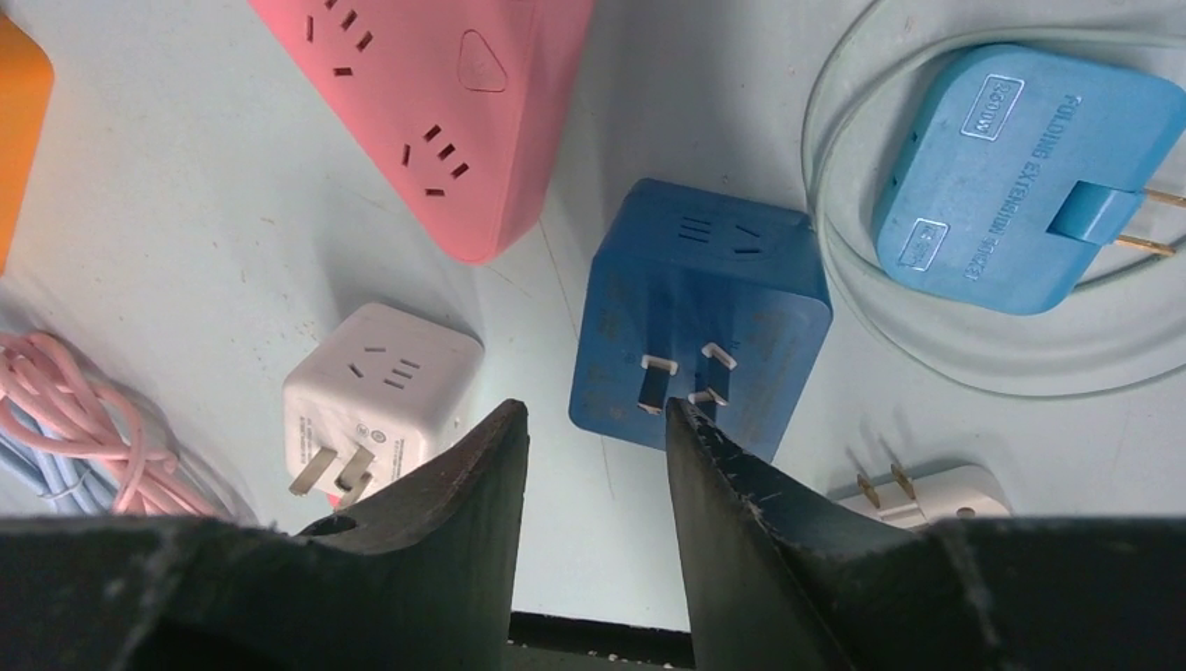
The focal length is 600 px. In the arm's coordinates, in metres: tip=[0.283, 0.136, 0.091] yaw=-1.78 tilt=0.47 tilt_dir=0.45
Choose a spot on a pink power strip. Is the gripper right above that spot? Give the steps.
Pink power strip: at (442, 76)
Spot straight below the gripper: (615, 369)
Offset right in the picture ≈ -0.054 m
Offset up in the picture ≈ 0.071 m
Picture right, in the arm's axes = (cos(yaw), sin(yaw)) = (cos(-1.78), sin(-1.78)) = (-0.208, -0.978)
Picture up, in the arm's axes = (-sin(yaw), cos(yaw)) = (0.978, -0.208)
Move = offset right · picture right + offset up · picture up = -0.054 · (-0.208, -0.978) + 0.071 · (0.978, -0.208) = (0.081, 0.038) m
Target = tip + move = (0.283, 0.136) + (0.081, 0.038) = (0.364, 0.174) m
Distance to move = √(0.081² + 0.038²) = 0.089 m
Lined up (within 0.02 m)? 0.089 ≥ 0.02, so no
